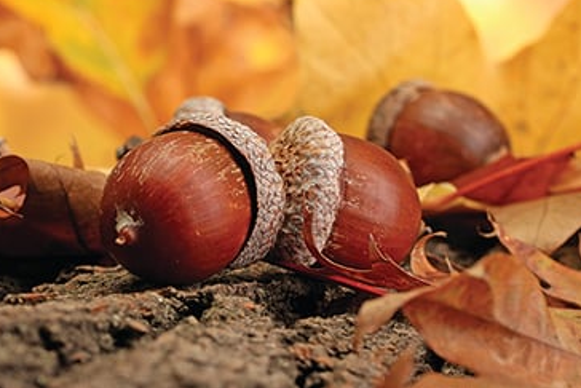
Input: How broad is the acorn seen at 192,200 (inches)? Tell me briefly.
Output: About 0.8 inches across.
